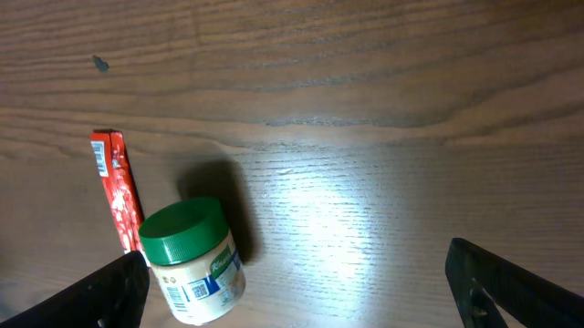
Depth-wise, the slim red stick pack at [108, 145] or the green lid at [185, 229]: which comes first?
the green lid

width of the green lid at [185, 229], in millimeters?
Around 59 mm across.

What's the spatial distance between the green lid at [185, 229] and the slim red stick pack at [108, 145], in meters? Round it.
~0.12 m

